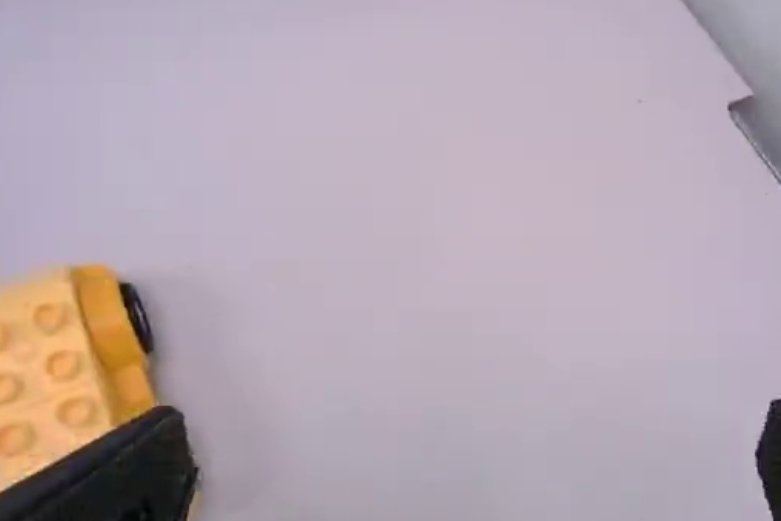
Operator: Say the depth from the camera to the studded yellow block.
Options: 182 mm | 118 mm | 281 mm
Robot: 182 mm
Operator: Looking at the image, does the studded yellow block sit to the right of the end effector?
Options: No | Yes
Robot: No
